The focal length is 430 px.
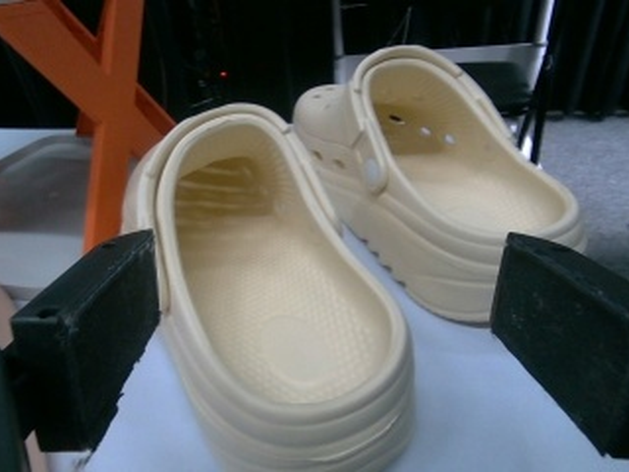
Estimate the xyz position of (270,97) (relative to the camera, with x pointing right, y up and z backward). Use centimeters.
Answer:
(-19.7, 60.8, -186.1)

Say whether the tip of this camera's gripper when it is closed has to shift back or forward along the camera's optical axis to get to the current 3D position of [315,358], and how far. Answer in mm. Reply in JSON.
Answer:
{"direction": "forward", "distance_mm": 57}

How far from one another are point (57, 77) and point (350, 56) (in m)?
1.76

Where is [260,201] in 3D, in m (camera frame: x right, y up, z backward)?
(-0.037, 0.023, -0.284)

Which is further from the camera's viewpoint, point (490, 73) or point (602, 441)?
point (490, 73)

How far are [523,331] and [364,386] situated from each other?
0.183 feet

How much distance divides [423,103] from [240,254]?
17.8 cm

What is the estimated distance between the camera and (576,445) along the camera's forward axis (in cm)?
16.8

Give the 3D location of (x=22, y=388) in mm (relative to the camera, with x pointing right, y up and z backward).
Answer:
(-44, -23, -60)

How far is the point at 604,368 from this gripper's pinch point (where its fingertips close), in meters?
0.06

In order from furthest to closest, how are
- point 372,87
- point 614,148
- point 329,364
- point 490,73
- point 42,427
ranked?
point 614,148
point 490,73
point 372,87
point 329,364
point 42,427

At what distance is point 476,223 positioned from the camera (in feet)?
0.78

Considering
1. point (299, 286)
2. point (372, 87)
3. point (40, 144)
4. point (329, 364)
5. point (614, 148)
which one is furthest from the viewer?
point (614, 148)

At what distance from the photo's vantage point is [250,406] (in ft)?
0.43

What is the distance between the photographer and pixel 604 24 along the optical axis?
72.25 inches

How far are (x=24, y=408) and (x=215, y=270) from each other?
0.545 ft

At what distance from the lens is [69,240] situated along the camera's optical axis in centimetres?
31.0

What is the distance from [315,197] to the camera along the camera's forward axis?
20.1 centimetres

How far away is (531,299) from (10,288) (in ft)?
0.97

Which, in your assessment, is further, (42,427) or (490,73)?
(490,73)

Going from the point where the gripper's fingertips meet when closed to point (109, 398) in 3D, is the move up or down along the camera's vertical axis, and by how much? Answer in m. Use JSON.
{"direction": "down", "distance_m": 0.023}

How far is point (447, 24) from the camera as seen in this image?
1.78 m

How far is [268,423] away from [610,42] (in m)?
2.30

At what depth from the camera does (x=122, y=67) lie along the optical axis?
0.28 meters

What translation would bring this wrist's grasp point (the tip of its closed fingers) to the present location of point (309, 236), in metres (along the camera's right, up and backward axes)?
(-0.003, 0.006, -0.099)

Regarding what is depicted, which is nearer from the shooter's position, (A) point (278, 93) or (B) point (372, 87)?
(B) point (372, 87)

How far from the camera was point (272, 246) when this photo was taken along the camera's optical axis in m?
0.24
